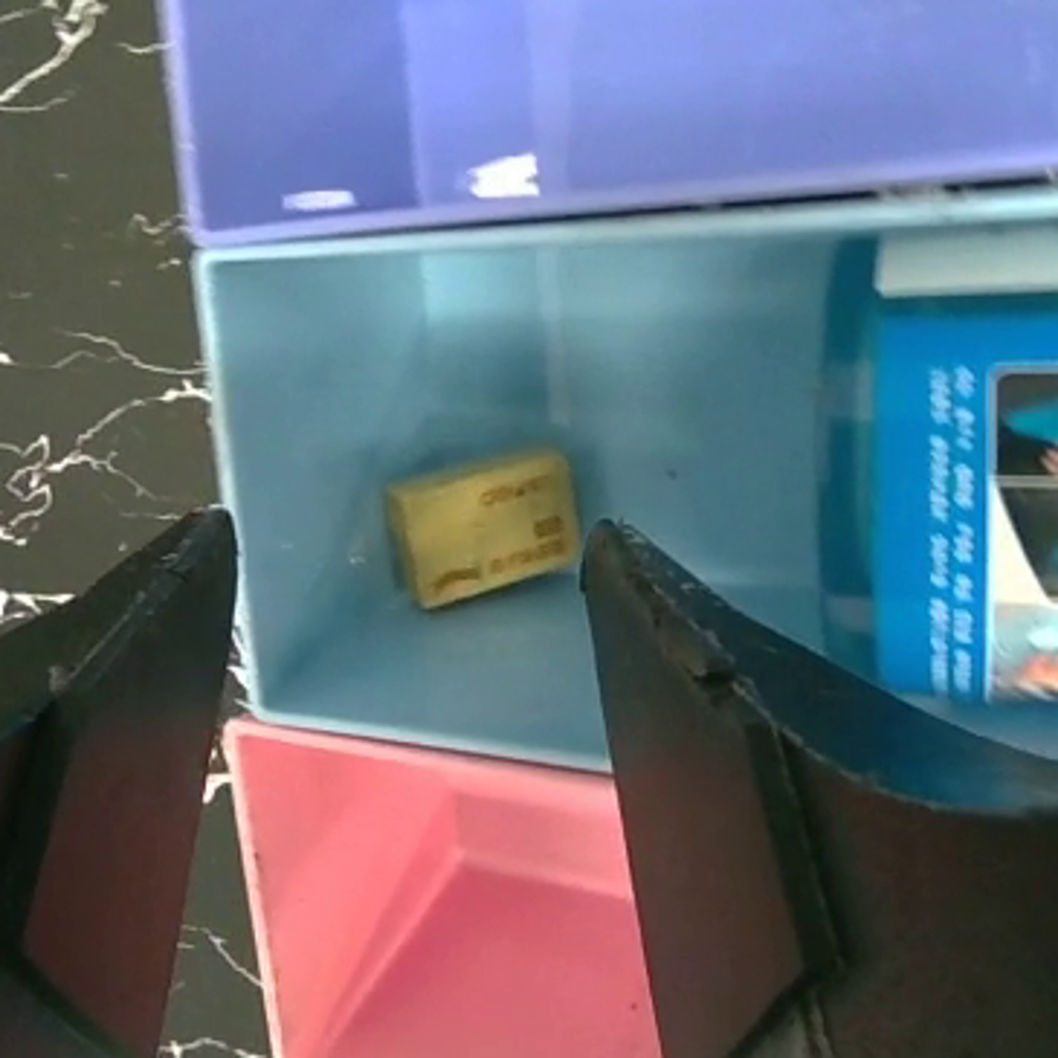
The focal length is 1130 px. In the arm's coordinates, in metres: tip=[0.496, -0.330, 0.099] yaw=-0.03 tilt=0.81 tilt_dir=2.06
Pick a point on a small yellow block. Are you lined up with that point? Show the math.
Small yellow block: pixel (482, 526)
Going straight down, the gripper lands at: (596, 438)
Gap right in the picture ≈ -0.014 m
Gap up in the picture ≈ -0.013 m
Picture right, in the arm's axes = (cos(yaw), sin(yaw)) = (cos(-0.03), sin(-0.03)) = (1.000, -0.030)
Picture up, in the arm's axes = (-sin(yaw), cos(yaw)) = (0.030, 1.000)
Move = gap right * picture right + gap up * picture up = -0.014 * (1.000, -0.030) + (-0.013) * (0.030, 1.000) = (-0.014, -0.013) m
New position = tip + move = (0.496, -0.330) + (-0.014, -0.013) = (0.482, -0.343) m
Length of the move = sqrt((-0.014)^2 + (-0.013)^2) = 0.019 m
Lined up (within 0.02 m)? 0.019 < 0.02, so yes
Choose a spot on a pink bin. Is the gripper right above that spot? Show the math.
Pink bin: pixel (442, 897)
Going straight down, the gripper lands at: (596, 438)
Gap right in the picture ≈ -0.027 m
Gap up in the picture ≈ -0.101 m
Picture right, in the arm's axes = (cos(yaw), sin(yaw)) = (cos(-0.03), sin(-0.03)) = (1.000, -0.030)
Picture up, in the arm's axes = (-sin(yaw), cos(yaw)) = (0.030, 1.000)
Move = gap right * picture right + gap up * picture up = -0.027 * (1.000, -0.030) + (-0.101) * (0.030, 1.000) = (-0.030, -0.100) m
New position = tip + move = (0.496, -0.330) + (-0.030, -0.100) = (0.466, -0.430) m
Length of the move = sqrt((-0.030)^2 + (-0.100)^2) = 0.104 m
Lined up (within 0.02 m)? 0.104 >= 0.02, so no
